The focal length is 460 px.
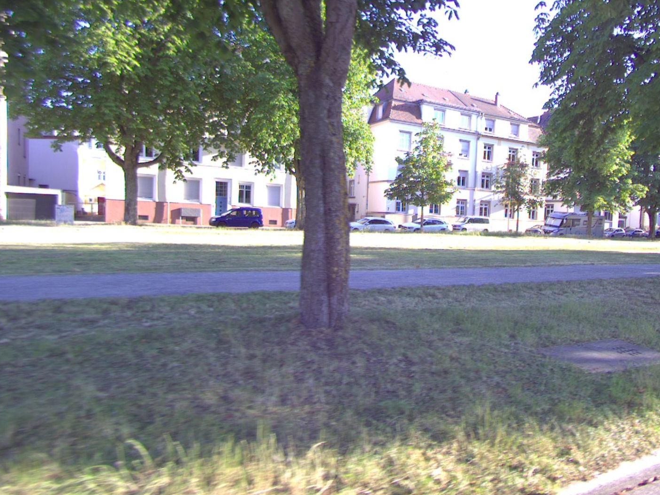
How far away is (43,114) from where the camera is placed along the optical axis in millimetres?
22693

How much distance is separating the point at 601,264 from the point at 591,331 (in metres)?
7.85

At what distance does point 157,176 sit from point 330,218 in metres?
38.1

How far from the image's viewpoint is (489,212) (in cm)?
5474

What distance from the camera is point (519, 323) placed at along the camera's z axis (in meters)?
5.82

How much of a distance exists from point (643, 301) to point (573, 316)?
2.13 m

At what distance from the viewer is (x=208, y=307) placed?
587 centimetres

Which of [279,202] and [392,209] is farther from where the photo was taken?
[392,209]

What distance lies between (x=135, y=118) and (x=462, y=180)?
3891cm

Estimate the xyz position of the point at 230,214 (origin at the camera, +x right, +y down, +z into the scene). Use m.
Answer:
(-8.06, -2.65, 38.83)

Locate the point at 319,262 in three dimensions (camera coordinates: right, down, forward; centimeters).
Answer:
(-10, 16, 511)

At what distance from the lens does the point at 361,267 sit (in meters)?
10.1

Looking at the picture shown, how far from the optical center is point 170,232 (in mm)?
20995

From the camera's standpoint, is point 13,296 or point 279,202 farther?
point 279,202

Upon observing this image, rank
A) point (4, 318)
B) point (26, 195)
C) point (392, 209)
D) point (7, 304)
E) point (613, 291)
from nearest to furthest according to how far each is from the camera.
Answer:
point (4, 318), point (7, 304), point (613, 291), point (26, 195), point (392, 209)

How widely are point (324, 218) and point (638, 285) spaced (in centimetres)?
752

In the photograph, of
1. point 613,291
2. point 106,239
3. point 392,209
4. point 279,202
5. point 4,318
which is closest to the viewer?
point 4,318

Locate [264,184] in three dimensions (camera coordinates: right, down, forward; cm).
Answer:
(-595, -570, 4391)

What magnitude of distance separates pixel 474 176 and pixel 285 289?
166 feet

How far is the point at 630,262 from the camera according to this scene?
13.4 m

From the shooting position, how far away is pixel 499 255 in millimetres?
14604

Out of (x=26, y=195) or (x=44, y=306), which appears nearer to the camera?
(x=44, y=306)

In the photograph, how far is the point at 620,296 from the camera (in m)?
7.84
